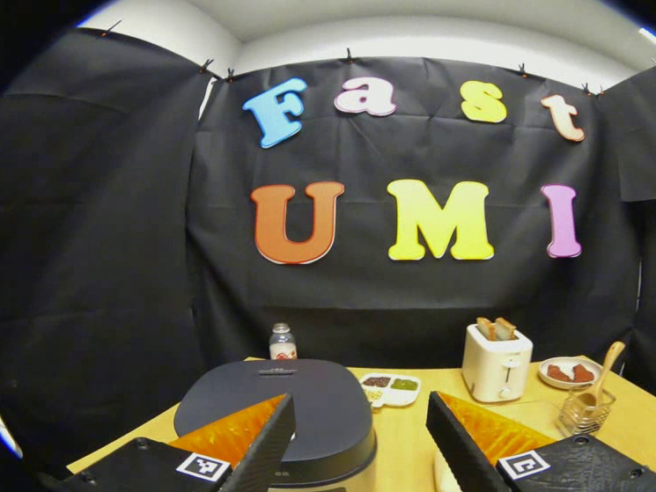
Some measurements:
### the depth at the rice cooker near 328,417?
The rice cooker near 328,417 sits about 0.217 meters away.

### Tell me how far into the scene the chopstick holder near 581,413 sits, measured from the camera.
About 0.236 meters from the camera.

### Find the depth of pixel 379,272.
Roughly 0.857 meters from the viewpoint.

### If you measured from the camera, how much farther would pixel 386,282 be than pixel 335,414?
It's 0.625 meters farther away.

